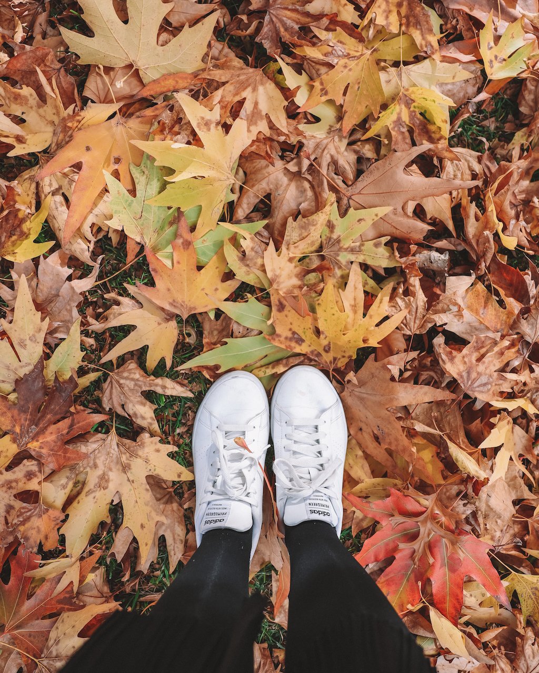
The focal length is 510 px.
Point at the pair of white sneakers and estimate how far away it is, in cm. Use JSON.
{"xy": [292, 446], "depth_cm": 71.1}
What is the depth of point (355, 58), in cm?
63.0
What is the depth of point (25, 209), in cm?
64.7
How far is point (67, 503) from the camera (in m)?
0.665
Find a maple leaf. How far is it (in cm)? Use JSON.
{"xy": [426, 553], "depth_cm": 65.9}
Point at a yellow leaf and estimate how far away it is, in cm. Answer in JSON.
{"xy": [199, 163], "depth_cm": 60.2}
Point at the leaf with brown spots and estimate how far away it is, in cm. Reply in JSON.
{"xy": [332, 323], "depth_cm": 62.6}
